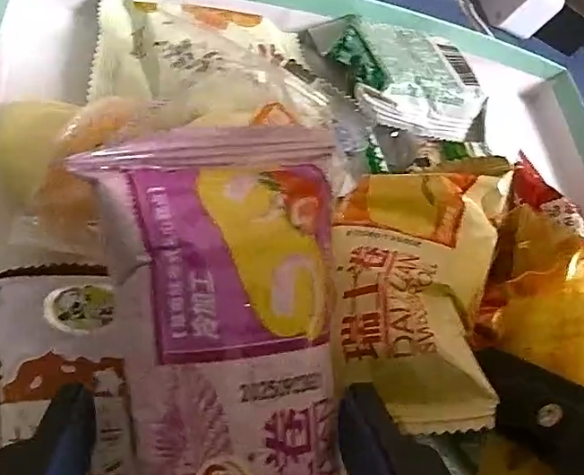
The spot at pixel (506, 108) appears at a camera distance of 289 mm.
The spot at pixel (287, 241) appears at a camera distance of 110 mm.
The spot at pixel (142, 347) appears at a camera distance of 98 mm.
The spot at pixel (441, 309) appears at a camera distance of 135 mm.
The spot at pixel (1, 105) appears at a camera distance of 165 mm.
The spot at pixel (458, 329) appears at a camera distance of 133 mm.
